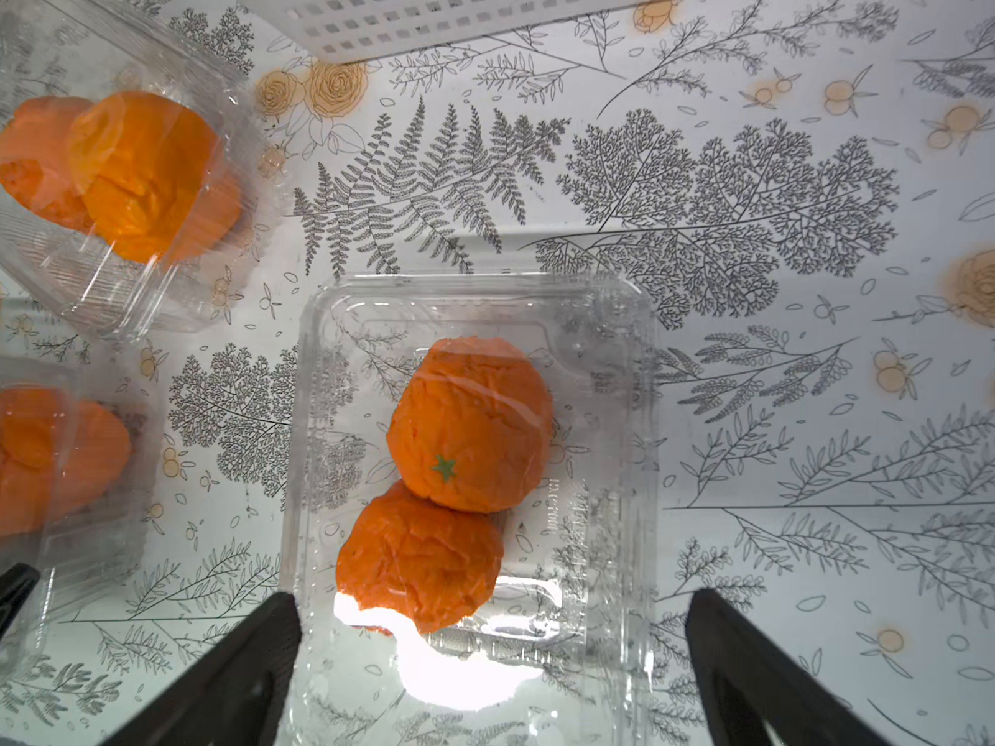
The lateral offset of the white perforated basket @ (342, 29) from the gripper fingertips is 7.8 cm left.
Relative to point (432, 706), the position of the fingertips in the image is higher.
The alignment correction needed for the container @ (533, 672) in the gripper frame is 2.1 cm right and 11.4 cm down.
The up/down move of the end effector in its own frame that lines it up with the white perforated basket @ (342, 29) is 14.2 cm up.
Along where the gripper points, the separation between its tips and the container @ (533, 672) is 5.4 cm.
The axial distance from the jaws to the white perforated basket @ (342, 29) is 20.7 cm.
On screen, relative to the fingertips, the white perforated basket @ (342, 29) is higher.
